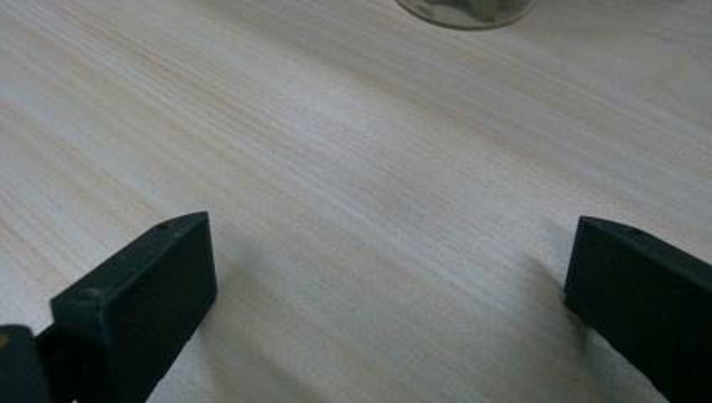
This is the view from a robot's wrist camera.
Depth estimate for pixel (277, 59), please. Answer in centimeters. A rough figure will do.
It's 14cm away.
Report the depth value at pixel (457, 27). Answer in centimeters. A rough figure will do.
Depth: 14cm.
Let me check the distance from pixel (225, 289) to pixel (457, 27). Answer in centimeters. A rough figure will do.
13cm or so.
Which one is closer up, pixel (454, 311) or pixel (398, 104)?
Pixel (454, 311) is the nearer one.
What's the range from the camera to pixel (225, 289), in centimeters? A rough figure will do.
It's roughly 10cm from the lens.
